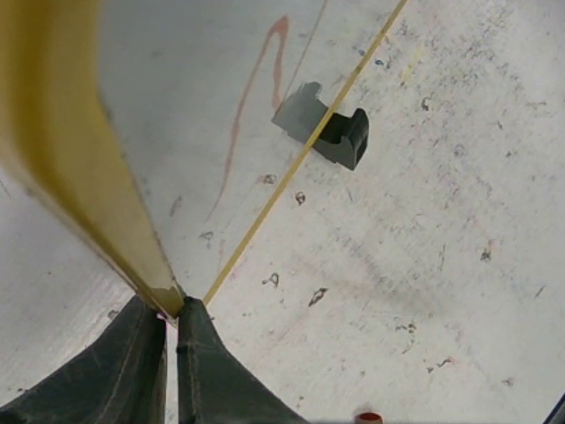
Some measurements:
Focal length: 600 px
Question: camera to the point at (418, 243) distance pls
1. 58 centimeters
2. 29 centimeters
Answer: 2

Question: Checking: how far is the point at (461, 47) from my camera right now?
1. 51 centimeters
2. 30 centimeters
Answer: 2

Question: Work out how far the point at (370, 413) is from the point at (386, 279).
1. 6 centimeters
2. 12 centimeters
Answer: 1

